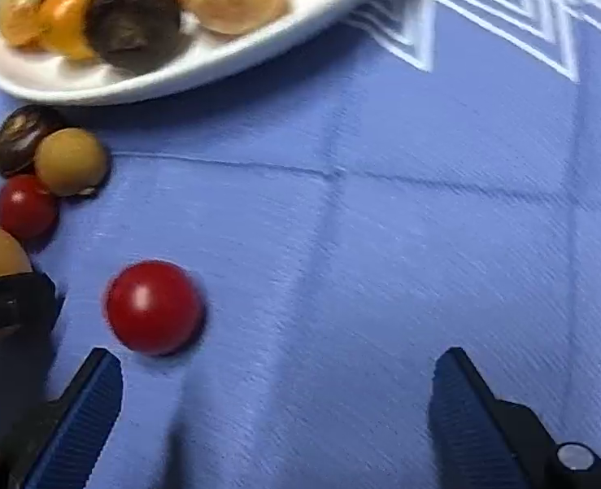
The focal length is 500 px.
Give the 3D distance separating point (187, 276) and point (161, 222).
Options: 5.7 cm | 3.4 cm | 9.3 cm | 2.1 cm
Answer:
3.4 cm
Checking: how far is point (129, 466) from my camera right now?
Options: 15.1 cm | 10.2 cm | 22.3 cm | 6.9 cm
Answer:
15.1 cm
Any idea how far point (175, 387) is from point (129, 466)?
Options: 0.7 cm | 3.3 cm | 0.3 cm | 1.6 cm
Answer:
3.3 cm
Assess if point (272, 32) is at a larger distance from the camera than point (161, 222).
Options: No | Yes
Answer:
No
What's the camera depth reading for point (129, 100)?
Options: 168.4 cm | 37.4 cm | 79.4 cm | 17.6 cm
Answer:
17.6 cm
